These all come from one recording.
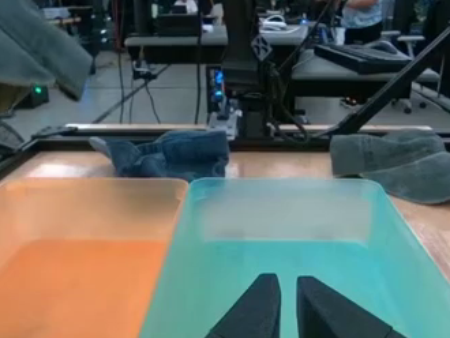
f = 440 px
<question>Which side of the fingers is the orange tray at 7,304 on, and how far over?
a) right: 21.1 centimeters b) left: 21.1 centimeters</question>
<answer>b</answer>
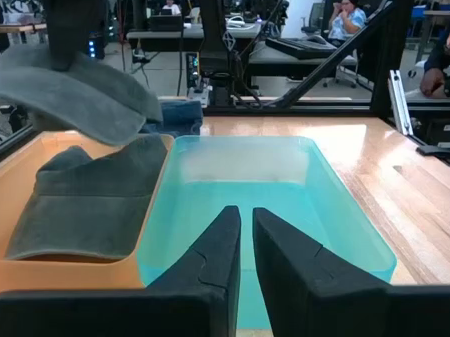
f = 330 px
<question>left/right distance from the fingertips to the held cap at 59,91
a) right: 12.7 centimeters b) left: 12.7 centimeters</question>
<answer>b</answer>
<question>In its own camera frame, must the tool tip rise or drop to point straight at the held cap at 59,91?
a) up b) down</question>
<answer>a</answer>
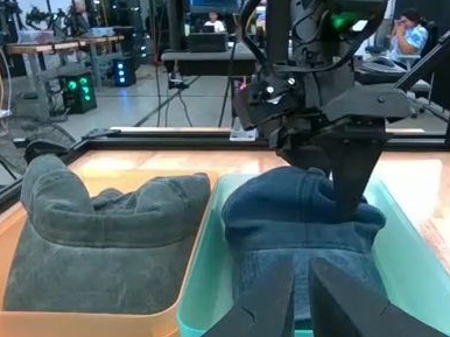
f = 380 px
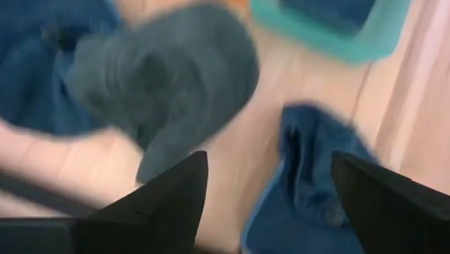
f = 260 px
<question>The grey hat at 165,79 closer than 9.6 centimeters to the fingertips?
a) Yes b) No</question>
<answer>b</answer>
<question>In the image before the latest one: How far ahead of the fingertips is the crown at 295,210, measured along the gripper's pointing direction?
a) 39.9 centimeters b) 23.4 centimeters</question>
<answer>b</answer>
